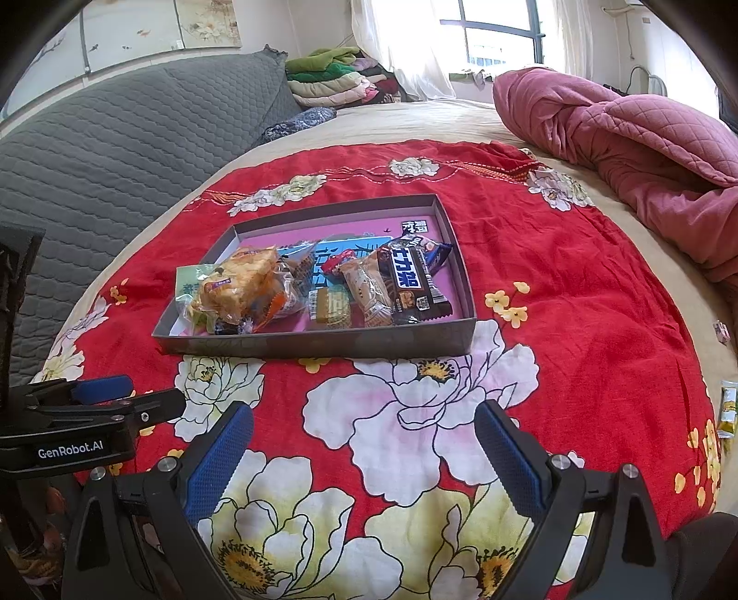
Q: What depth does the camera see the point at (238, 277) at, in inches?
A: 8.8 inches, roughly.
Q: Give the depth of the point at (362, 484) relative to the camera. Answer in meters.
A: About 0.148 meters.
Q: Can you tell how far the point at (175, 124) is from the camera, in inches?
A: 24.9 inches or so.
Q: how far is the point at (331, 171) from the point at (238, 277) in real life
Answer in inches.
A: Around 16.0 inches, point to point.
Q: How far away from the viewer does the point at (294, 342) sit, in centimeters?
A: Maybe 20.7 centimeters.
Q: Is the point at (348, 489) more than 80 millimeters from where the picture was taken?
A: Yes
